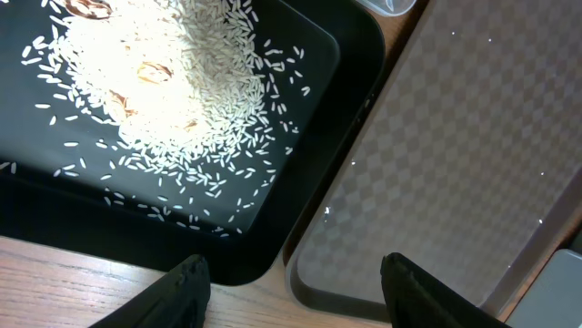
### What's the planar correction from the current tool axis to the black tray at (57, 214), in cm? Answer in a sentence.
It's 13.7cm left and 2.9cm down.

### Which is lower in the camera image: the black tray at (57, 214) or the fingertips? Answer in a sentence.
In the camera image, the fingertips appear lower than the black tray at (57, 214).

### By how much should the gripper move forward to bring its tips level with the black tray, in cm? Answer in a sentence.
I'd say 7.0cm.

